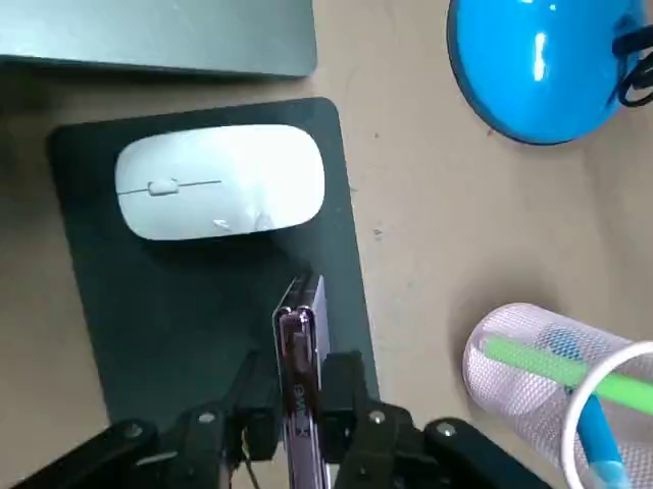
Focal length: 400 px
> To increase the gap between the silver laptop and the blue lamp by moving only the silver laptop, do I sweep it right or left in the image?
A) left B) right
A) left
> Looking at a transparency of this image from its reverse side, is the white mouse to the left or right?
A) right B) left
A) right
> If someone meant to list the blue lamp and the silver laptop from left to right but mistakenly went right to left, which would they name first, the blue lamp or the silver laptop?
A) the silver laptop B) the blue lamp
B) the blue lamp
